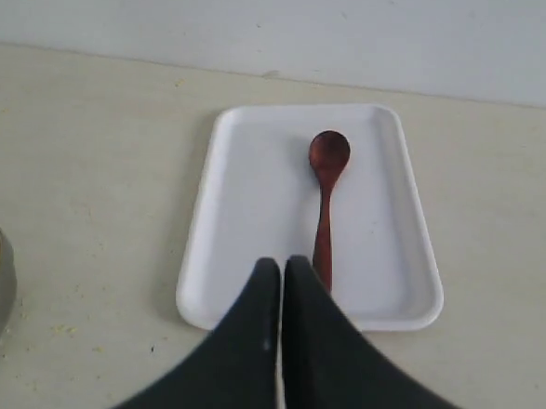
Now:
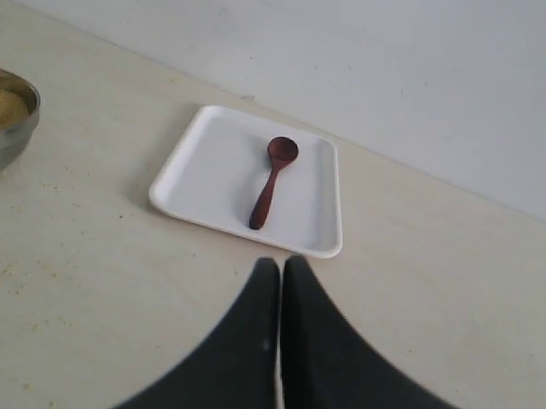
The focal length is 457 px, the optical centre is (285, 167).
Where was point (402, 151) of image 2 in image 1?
[488, 86]
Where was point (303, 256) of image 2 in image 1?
[393, 329]
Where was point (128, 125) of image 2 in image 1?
[138, 183]
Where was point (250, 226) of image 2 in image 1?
hidden
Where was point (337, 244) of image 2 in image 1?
[435, 295]
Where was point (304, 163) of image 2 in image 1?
[362, 154]
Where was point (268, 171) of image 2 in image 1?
[318, 193]
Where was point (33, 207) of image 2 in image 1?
[48, 374]
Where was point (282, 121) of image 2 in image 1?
[320, 98]
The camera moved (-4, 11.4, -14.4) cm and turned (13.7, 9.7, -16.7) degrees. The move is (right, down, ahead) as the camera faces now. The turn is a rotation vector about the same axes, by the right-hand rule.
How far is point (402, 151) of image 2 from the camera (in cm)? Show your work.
Match in image 1: (488, 86)
Lens distortion: small
Without the rotation = (488, 86) rotated by (-13.7, -9.7, 16.7) degrees = (400, 244)
Parallax in y = 244 − 151 = 93 px
Pixels from centre = 244 − 167 = 77 px
Depth = (focal length × move down − pixels from centre × move ahead) ÷ parallax = (457 × 11.4 − 77 × (-14.4)) ÷ 93 = (5209.8 − (-1108.8)) ÷ 93 = 6318.6 ÷ 93 = 67.9 cm
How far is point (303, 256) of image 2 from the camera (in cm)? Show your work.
Match in image 1: (393, 329)
Lens distortion: small
Without the rotation = (393, 329) rotated by (-13.7, -9.7, 16.7) degrees = (250, 477)
Parallax in y = 477 − 256 = 221 px
Pixels from centre = 477 − 167 = 310 px
Depth = (focal length × move down − pixels from centre × move ahead) ÷ parallax = (457 × 11.4 − 310 × (-14.4)) ÷ 221 = (5209.8 − (-4464)) ÷ 221 = 9673.8 ÷ 221 = 43.8 cm
